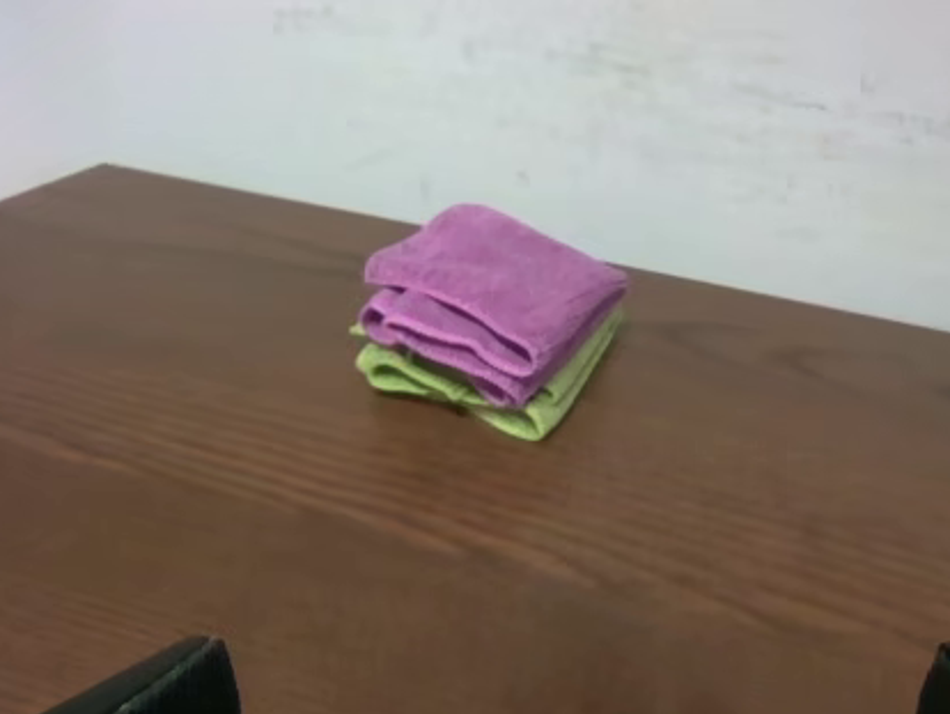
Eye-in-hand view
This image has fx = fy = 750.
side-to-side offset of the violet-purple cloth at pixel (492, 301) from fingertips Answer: 4.2 cm left
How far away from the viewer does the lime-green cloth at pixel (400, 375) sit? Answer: 41.8 cm
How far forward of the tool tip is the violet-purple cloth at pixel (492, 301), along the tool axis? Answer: 29.7 cm
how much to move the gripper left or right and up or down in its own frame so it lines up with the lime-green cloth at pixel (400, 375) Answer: 9.7 cm left; 9.2 cm down
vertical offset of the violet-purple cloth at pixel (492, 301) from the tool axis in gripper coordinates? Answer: 4.4 cm down
